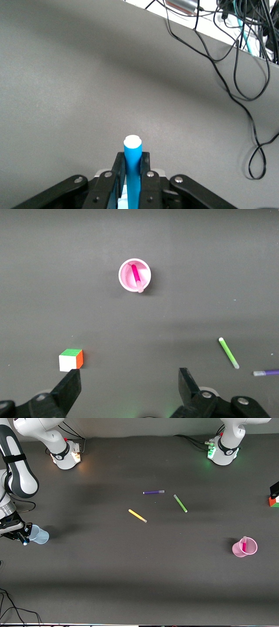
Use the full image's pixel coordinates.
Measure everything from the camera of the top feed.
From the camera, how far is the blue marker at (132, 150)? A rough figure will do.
I'd say 14 cm.
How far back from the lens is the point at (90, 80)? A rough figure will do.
It's about 37 cm away.
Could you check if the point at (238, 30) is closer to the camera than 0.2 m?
no
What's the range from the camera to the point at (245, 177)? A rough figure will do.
Somewhere near 35 cm.
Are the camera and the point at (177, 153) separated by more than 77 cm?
no
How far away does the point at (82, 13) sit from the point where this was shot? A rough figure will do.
The point at (82, 13) sits about 42 cm away.
